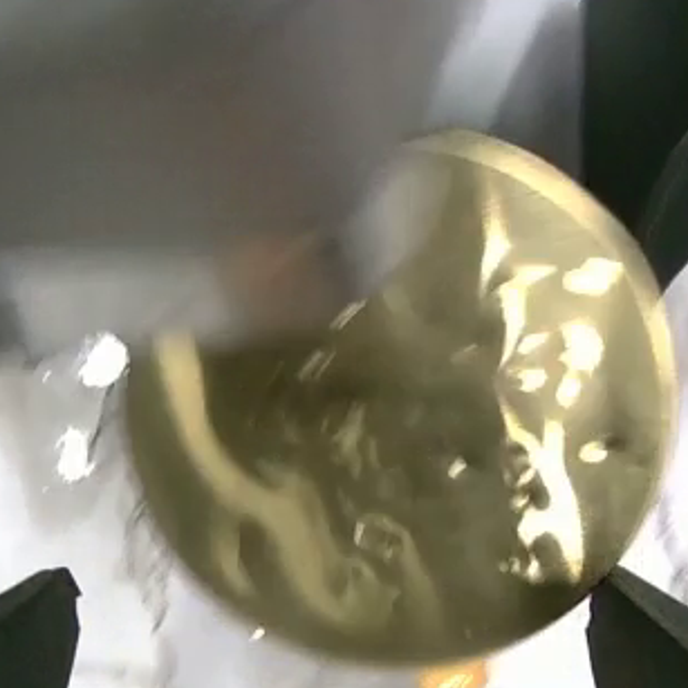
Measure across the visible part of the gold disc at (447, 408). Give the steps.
True size ≈ 8.0 cm
Edges: (213, 591), (642, 258)
Size in pixels = sqrt((642 - 213)^2 + (591 - 258)^2) = 543 px
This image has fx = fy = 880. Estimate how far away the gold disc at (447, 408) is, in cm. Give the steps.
Distance from the camera = focal length * true size / size in pixels = 880 * 8.0 / 543 = 13.0 cm
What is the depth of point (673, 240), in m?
0.13
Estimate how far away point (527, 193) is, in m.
0.12
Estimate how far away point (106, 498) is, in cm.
20.6
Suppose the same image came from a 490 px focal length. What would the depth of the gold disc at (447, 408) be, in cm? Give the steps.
Distance from the camera = focal length * true size / size in pixels = 490 * 8.0 / 543 = 7.2 cm
